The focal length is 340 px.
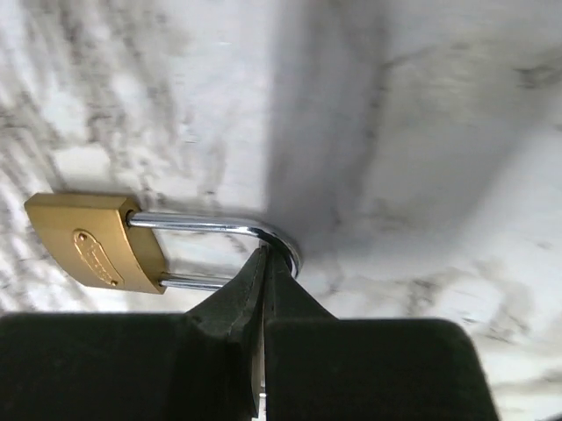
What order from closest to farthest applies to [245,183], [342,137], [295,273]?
[342,137]
[245,183]
[295,273]

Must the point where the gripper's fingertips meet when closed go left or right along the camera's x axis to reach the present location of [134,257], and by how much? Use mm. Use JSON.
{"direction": "left", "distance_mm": 60}

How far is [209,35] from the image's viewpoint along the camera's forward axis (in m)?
0.09

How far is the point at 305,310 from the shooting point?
0.269 ft

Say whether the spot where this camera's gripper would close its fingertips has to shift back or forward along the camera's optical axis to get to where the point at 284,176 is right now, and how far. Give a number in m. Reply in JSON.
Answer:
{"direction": "back", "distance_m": 0.029}

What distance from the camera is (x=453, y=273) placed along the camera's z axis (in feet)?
0.44

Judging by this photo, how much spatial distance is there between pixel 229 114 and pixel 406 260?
86 mm

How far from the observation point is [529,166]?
98mm

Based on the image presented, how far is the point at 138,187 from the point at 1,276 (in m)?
0.17

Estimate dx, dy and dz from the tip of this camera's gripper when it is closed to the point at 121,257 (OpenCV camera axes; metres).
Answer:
(-0.067, 0.001, 0.006)

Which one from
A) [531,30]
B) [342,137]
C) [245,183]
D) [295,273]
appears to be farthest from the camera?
[295,273]

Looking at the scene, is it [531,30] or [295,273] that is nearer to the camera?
[531,30]

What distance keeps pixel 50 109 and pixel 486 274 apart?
174 mm

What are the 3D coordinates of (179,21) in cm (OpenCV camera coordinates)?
(-2.8, -5.2, 9.2)

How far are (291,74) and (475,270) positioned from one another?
10.0cm

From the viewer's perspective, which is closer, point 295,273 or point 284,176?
point 284,176

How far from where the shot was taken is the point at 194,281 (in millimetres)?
175

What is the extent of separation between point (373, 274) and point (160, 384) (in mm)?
124

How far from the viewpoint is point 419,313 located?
0.16 meters

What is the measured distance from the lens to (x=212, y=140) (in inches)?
4.59

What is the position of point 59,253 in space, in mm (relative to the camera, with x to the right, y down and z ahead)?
(-109, 19, 165)

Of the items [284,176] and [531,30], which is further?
[284,176]

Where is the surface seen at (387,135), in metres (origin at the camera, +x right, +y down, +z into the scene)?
(0.031, -0.023, 0.102)

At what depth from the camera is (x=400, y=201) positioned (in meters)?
0.12

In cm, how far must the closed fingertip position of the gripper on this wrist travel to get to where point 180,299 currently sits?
7.7

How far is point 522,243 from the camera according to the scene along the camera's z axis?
0.12 metres

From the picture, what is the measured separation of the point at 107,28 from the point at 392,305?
0.15 m
